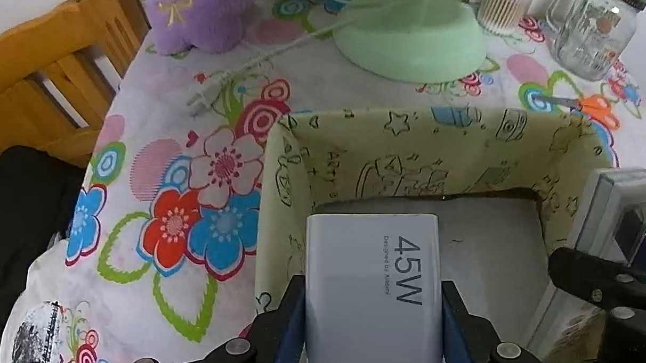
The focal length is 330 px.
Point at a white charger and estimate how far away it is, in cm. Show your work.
Pixel: (373, 267)
Opposite edges: (306, 297), (441, 297)
Apparent span = 441 - 306 = 135 px
Real span ≈ 4.3 cm
Depth = focal length × real span / apparent span = 330 × 4.3 / 135 = 10.5 cm
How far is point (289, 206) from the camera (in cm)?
15.5
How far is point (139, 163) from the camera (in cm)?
25.4
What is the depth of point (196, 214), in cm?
23.8
